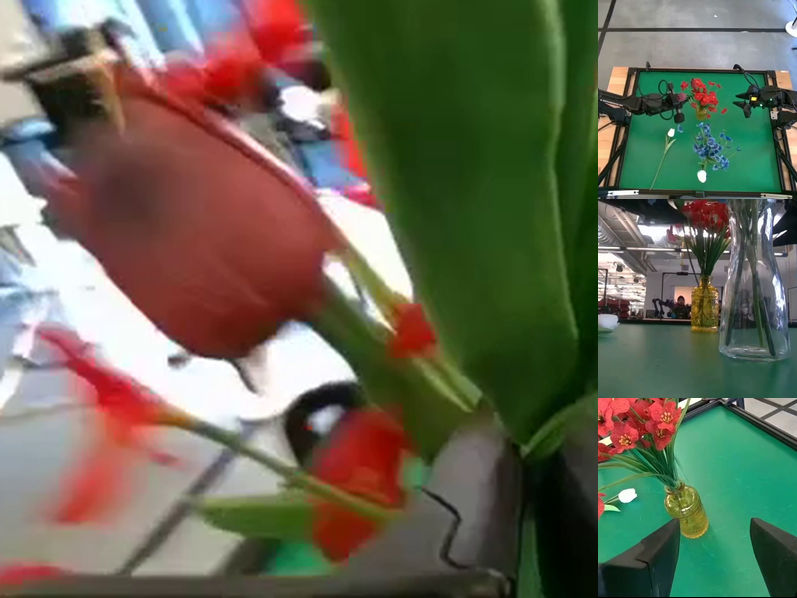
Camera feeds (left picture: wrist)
From where the picture was taken, pixel x=21, y=506 is about 272.3 centimetres away.
In the real scene, pixel x=180, y=488 and pixel x=535, y=442 are separated by 242.9 centimetres, point to point.
The Euclidean distance from pixel x=169, y=9 to pixel x=21, y=506 measures 239.6 centimetres.
Pixel x=497, y=411 is at a depth of 8.9 centimetres.
